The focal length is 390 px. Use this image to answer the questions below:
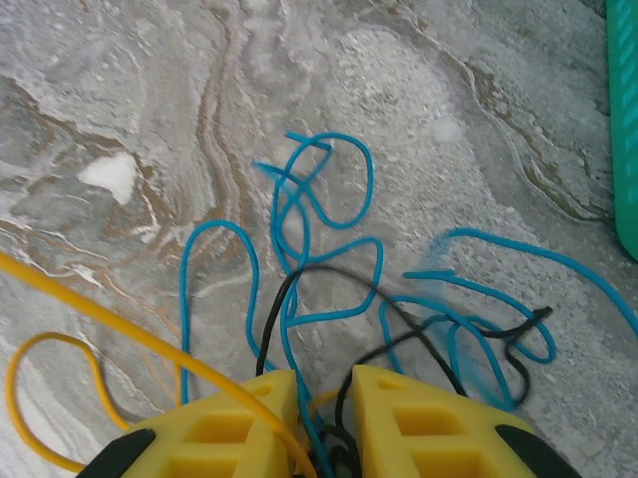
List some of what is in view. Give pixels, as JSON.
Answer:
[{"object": "cables", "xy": [289, 290]}]

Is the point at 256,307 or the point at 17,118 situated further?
the point at 17,118

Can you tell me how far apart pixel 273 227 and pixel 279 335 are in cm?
3.7

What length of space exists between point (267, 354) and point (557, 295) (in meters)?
0.10

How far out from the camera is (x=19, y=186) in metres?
0.14

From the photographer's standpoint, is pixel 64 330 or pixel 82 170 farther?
pixel 82 170

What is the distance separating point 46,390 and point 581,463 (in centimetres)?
15.4

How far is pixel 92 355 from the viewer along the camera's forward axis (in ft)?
0.38

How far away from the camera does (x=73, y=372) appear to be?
0.11 meters

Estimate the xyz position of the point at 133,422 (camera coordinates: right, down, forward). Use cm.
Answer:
(-5.3, 5.2, 10.8)

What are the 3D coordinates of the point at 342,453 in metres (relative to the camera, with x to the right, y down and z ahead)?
(0.006, 0.057, 0.102)

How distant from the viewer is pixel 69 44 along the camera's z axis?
162 mm

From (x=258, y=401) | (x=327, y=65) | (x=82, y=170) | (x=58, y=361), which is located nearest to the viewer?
(x=258, y=401)

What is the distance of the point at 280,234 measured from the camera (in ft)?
0.44

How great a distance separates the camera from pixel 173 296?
12.3 centimetres

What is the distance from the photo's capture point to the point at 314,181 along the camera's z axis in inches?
5.58

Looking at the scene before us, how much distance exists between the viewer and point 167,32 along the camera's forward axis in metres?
0.17

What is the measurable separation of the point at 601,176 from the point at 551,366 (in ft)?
0.26
